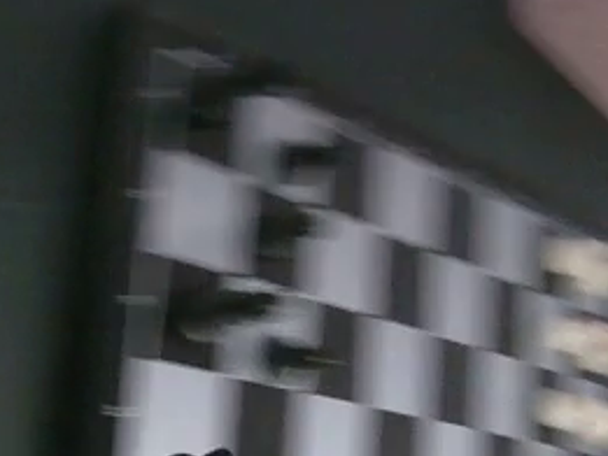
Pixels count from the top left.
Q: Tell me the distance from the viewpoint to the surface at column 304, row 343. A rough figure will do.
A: Along the camera's viewing axis, the surface at column 304, row 343 is 12 inches out.
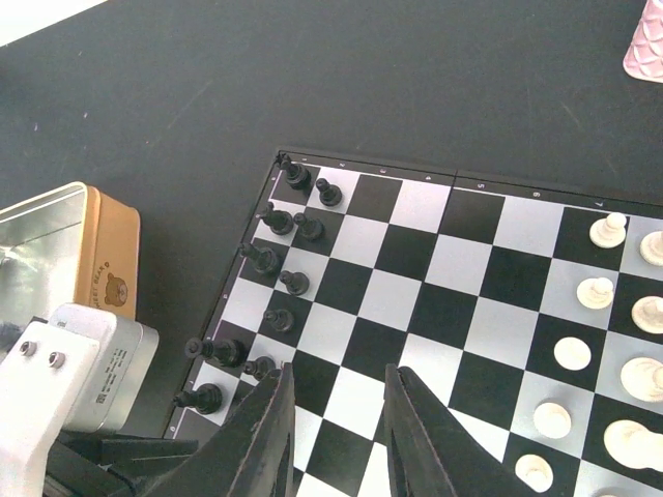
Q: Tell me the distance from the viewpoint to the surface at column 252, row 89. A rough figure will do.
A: Along the camera's viewing axis, the surface at column 252, row 89 is 15 inches out.
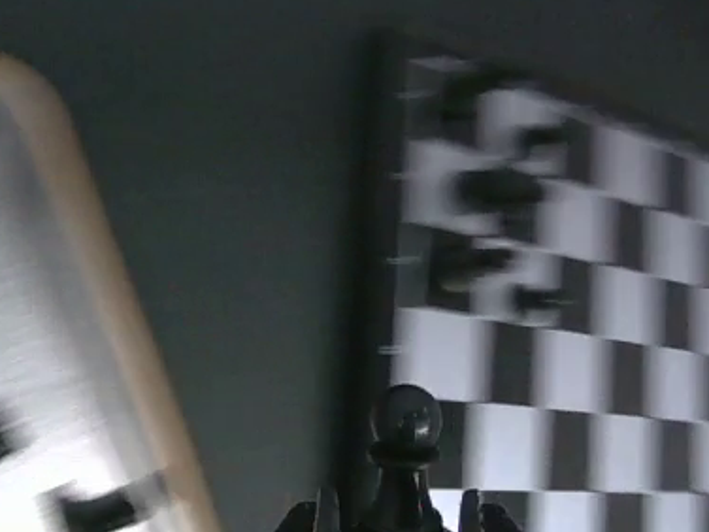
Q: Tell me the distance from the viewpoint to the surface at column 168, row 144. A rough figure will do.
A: Along the camera's viewing axis, the surface at column 168, row 144 is 10 inches out.
